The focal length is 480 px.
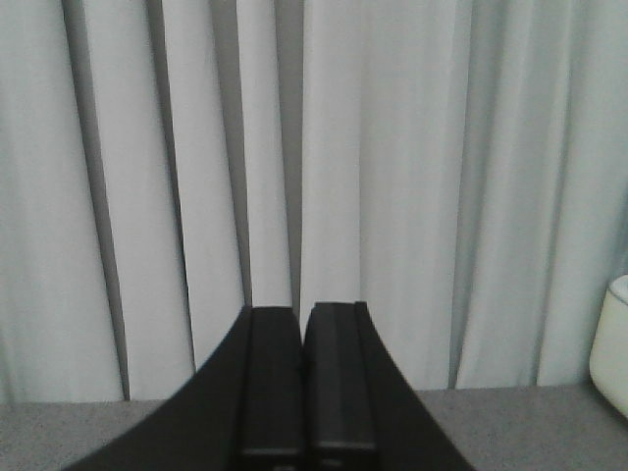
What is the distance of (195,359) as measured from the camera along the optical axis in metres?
0.676

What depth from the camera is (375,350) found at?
0.093 metres

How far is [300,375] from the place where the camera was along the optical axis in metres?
0.087

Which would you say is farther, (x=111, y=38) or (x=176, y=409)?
(x=111, y=38)

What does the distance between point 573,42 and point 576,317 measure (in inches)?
14.80

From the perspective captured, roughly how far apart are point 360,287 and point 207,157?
0.274 m

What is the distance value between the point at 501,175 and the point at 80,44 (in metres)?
0.553

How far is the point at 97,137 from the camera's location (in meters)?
0.624

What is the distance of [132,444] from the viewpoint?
0.065 meters

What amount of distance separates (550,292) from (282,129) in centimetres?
44.7

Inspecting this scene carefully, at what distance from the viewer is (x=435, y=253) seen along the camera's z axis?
0.655 metres

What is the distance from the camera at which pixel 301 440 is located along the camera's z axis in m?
0.072

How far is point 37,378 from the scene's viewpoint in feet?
2.266

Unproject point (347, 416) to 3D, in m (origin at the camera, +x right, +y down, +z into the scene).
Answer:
(0.007, 0.031, 0.075)

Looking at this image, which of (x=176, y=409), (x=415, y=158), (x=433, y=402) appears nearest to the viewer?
(x=176, y=409)

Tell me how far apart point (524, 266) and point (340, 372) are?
0.684 m

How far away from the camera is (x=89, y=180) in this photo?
64.0 centimetres

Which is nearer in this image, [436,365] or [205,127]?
[205,127]

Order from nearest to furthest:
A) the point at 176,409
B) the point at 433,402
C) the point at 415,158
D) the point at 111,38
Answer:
1. the point at 176,409
2. the point at 111,38
3. the point at 415,158
4. the point at 433,402

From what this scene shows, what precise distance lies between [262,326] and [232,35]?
0.546 meters

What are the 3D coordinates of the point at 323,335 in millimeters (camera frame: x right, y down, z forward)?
(4, 24, 95)

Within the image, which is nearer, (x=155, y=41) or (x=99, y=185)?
(x=155, y=41)

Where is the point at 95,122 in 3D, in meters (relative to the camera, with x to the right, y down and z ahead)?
(-0.260, -0.119, 0.619)
